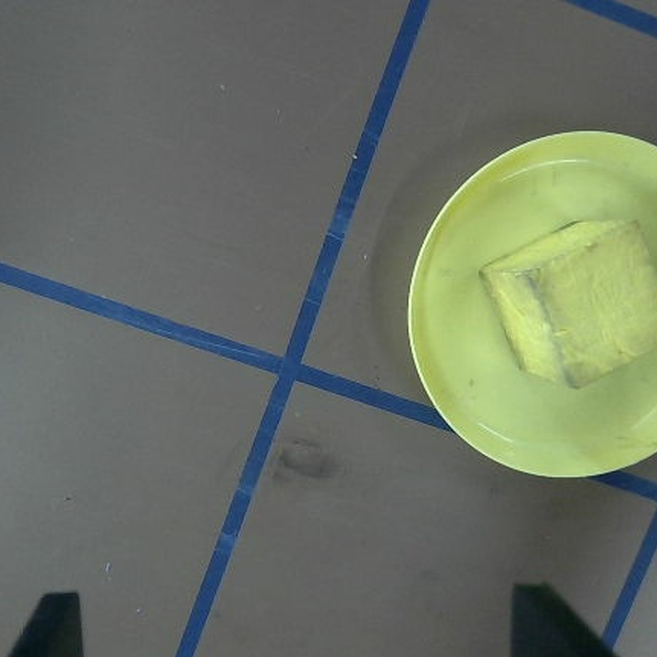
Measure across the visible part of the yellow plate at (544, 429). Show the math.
Real span ≈ 18.3 cm
Edges: (565, 134), (565, 476)
Span in the image = 476 - 134 = 342 px
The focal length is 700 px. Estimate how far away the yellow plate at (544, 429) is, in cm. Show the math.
Distance = focal length * real span / span in the image = 700 * 18.3 / 342 = 37.5 cm
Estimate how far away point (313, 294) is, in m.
0.39
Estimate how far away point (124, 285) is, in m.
0.38
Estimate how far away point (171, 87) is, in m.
0.37
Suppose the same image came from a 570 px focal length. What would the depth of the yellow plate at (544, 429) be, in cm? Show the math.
Distance = focal length * real span / span in the image = 570 * 18.3 / 342 = 30.5 cm
